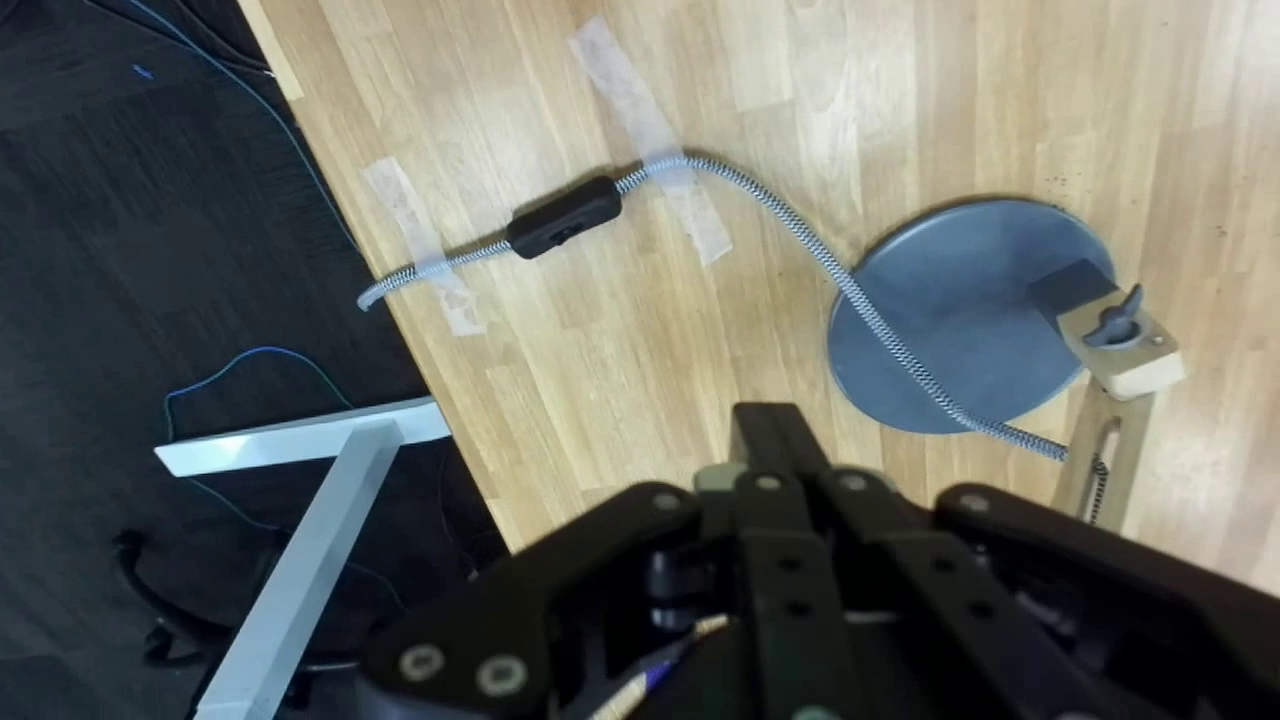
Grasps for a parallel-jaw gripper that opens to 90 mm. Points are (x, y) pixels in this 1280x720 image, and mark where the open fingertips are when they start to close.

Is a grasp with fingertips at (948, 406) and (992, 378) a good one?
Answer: No

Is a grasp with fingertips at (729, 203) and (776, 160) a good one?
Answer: No

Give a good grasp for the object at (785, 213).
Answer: [[829, 302], [876, 266]]

